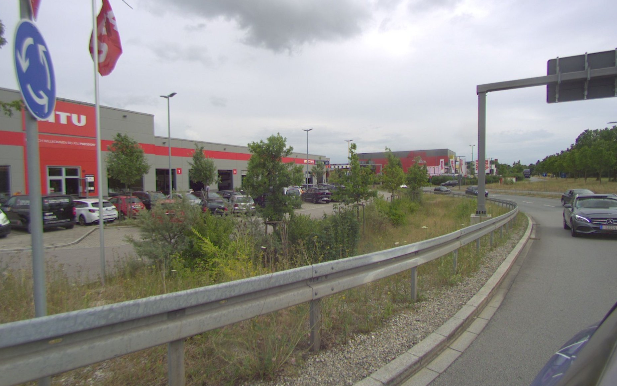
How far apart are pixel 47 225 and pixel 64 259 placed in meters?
6.62

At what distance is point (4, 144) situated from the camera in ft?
78.9

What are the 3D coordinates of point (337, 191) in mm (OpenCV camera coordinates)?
(1950, -143, 22704)

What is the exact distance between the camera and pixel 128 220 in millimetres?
8349

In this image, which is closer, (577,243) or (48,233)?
(577,243)

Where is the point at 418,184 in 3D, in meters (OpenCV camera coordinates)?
(13.31, -0.98, 40.18)

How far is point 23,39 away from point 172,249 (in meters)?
7.66

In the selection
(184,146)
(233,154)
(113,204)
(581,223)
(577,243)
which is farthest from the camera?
(233,154)

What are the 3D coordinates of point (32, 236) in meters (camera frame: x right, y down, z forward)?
(-12.78, 1.95, 15.00)

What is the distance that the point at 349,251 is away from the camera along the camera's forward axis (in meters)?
18.4

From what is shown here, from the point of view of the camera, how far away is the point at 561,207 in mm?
27409

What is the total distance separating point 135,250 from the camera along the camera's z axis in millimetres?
7767

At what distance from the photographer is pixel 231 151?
4743cm

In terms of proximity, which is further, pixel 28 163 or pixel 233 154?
pixel 233 154

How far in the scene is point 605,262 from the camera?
7.22 meters

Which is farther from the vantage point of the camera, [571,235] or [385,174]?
[385,174]

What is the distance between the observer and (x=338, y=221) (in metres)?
10.6

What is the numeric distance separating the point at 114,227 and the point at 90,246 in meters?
5.13

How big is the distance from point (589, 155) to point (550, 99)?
66.3 m

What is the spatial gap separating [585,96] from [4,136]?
1449 inches

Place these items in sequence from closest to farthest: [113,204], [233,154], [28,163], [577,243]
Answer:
[577,243] → [113,204] → [28,163] → [233,154]

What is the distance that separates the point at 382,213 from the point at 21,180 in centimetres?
2769

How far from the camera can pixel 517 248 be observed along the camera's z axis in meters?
8.35
